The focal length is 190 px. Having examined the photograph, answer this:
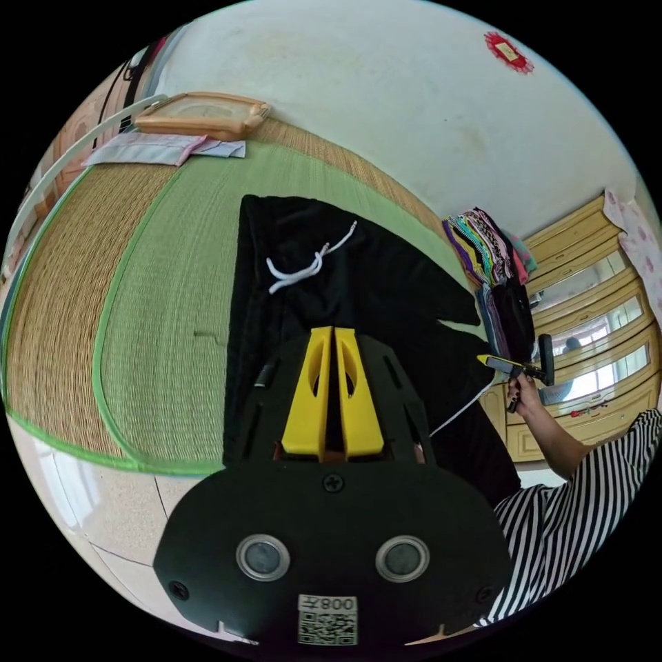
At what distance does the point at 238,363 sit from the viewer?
217 mm

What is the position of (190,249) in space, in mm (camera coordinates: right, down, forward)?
(-214, -132, 228)

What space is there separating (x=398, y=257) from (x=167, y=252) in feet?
1.809

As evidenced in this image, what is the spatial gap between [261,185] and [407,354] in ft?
1.642

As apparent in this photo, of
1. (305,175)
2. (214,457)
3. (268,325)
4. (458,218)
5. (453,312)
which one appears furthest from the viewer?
(458,218)

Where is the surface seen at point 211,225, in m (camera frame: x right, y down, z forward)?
(-0.203, -0.185, 0.254)

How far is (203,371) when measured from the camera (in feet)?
0.657

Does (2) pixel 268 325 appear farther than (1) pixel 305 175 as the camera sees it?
No

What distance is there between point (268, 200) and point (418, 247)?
0.575 m

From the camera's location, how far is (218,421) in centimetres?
19.1

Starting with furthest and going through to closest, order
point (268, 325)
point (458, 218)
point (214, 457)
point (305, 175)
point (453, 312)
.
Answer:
point (458, 218)
point (453, 312)
point (305, 175)
point (268, 325)
point (214, 457)

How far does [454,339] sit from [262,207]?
647 mm

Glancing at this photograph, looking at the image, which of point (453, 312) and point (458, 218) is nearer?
point (453, 312)

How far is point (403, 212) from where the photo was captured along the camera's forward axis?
2.319 feet

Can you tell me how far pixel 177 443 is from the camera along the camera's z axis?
0.157 m

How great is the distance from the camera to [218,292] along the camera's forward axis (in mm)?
239

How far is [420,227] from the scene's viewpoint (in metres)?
0.762

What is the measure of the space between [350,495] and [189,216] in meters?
0.399

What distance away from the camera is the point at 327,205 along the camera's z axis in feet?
1.289

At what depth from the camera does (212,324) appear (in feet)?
0.732

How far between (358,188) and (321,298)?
52.3 cm

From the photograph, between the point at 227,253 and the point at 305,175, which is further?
the point at 305,175

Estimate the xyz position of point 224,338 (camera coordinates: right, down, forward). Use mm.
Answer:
(-139, 2, 226)
